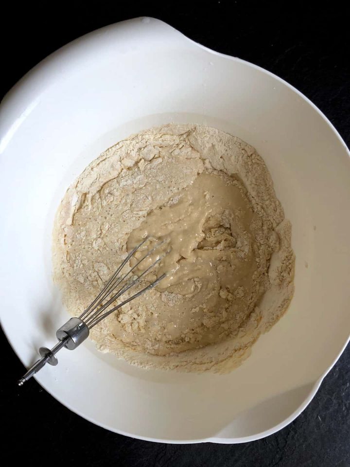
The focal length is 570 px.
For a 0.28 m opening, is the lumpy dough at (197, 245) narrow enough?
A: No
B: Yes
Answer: B
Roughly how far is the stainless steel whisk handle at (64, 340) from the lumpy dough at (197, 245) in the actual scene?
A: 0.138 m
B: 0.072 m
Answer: A
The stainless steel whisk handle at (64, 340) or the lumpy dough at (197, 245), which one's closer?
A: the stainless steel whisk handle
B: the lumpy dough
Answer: A
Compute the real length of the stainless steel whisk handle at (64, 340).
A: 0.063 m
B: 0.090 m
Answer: A
